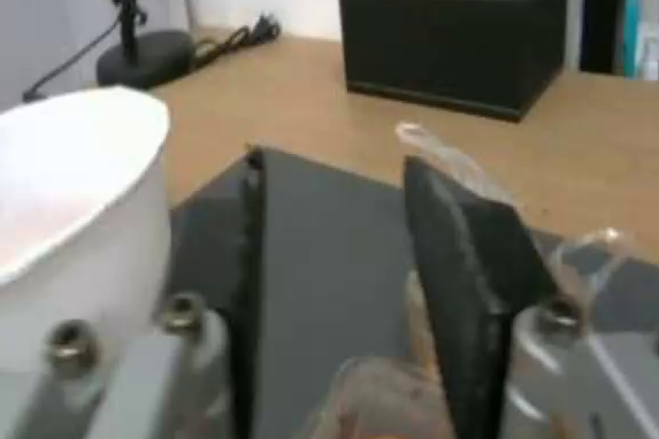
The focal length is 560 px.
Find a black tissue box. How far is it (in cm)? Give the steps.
Pixel: (470, 43)
Edges: (343, 35), (564, 35)
Span in pixels = 564 − 343 = 221 px
True span ≈ 22.4 cm
Depth = focal length × true span ÷ span in pixels = 560 × 22.4 ÷ 221 = 56.8 cm
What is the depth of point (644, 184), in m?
0.41
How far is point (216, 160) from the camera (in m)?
0.57
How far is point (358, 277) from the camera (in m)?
0.39
